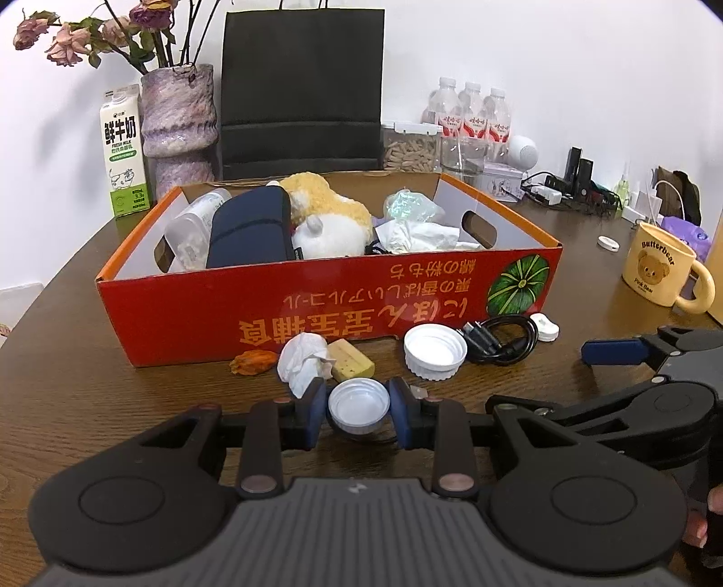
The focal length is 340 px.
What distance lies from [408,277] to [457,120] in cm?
51.3

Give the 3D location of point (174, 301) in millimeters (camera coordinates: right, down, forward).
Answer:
(-106, 0, 174)

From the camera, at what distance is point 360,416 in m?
0.13

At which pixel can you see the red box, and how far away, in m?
(316, 298), 0.196 m

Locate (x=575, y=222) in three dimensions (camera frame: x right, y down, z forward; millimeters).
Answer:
(408, -150, 528)

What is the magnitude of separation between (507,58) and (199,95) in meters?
0.62

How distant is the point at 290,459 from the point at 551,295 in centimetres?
28.4

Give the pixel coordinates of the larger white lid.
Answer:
(434, 352)

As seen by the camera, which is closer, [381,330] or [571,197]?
[381,330]

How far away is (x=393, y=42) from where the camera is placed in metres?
0.50

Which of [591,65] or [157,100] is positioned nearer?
[157,100]

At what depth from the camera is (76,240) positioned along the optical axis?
21.86 inches

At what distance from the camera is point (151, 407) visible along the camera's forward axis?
17.3 centimetres

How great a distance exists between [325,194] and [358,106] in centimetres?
26.4

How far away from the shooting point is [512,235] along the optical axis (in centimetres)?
28.1

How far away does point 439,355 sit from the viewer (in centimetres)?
20.6

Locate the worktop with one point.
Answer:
(68,388)

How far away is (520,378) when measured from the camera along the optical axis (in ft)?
0.68

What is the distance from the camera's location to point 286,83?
42.8cm

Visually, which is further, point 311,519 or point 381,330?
point 381,330
